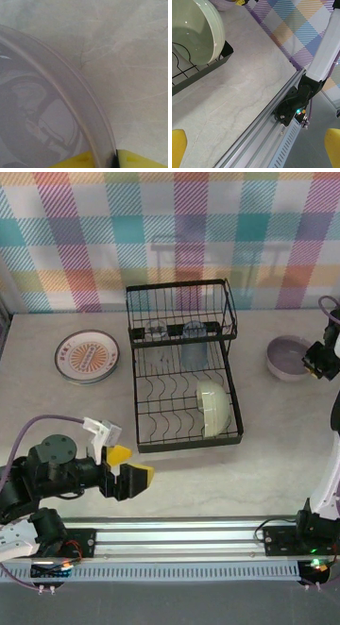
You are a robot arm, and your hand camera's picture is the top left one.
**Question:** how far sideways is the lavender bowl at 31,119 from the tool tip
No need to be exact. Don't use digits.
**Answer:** Left by six centimetres

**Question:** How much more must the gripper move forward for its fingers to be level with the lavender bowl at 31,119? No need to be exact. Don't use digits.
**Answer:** Five centimetres

